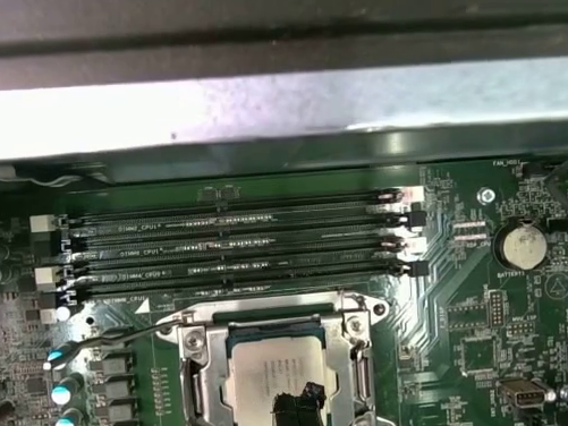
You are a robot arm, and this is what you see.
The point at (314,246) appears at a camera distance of 20 cm.
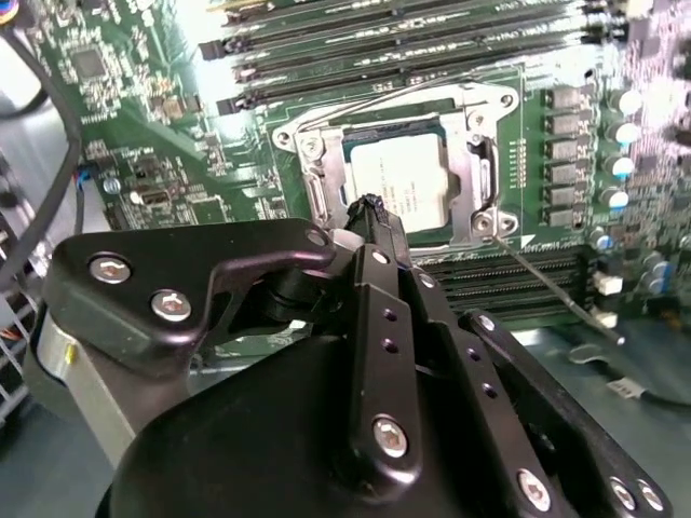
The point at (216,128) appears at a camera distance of 19 cm.
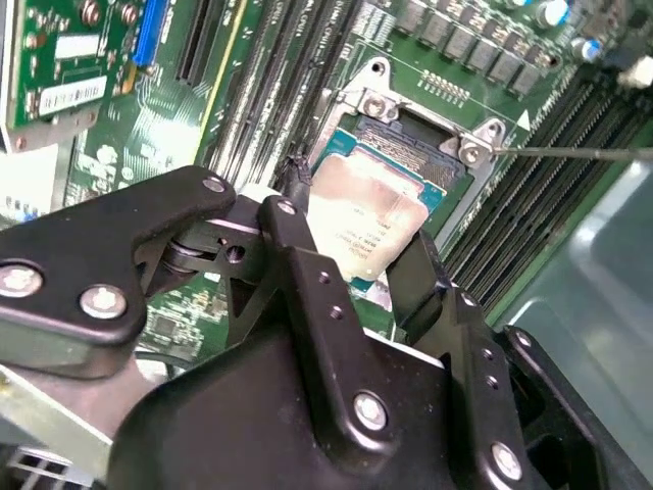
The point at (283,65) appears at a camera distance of 16 cm.
